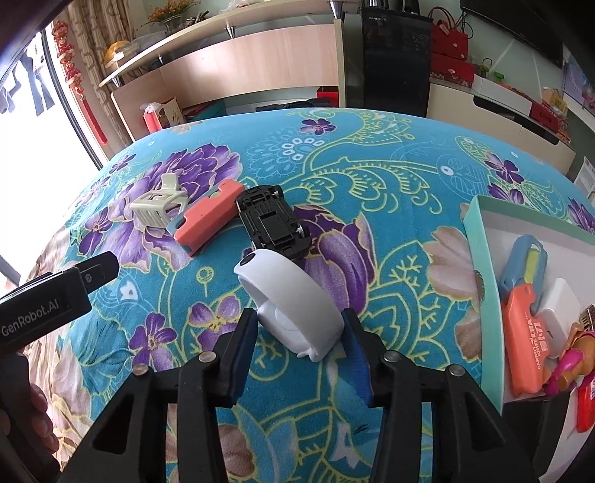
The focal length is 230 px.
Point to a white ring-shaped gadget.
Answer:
[294,297]

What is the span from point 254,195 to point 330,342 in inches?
4.47

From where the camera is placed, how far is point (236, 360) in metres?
0.08

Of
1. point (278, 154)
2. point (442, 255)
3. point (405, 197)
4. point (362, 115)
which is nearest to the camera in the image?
point (442, 255)

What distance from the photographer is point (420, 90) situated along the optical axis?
76.4 cm

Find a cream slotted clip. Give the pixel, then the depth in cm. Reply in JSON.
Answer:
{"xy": [158, 206], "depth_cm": 16.5}

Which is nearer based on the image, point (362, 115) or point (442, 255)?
point (442, 255)

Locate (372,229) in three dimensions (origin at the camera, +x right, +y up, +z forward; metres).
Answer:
(0.055, 0.019, 0.158)

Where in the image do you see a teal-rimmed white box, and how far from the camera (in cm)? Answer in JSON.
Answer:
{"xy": [480, 260], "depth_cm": 11.5}

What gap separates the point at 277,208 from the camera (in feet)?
0.50

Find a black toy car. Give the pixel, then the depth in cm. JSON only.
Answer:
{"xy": [273, 223], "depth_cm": 14.4}

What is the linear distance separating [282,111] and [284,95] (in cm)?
127.6

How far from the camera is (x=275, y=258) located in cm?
10.2

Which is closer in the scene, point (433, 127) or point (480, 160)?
point (480, 160)

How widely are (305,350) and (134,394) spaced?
8.4 centimetres

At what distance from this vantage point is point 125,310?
0.14 m

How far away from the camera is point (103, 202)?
0.797 feet

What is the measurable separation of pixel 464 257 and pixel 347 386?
121 millimetres

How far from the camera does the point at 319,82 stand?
101.6 centimetres

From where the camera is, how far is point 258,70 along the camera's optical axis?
98.8 cm

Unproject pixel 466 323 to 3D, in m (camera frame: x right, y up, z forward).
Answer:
(0.106, -0.042, 0.108)

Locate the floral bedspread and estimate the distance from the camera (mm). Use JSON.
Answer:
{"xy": [391, 167], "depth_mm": 192}
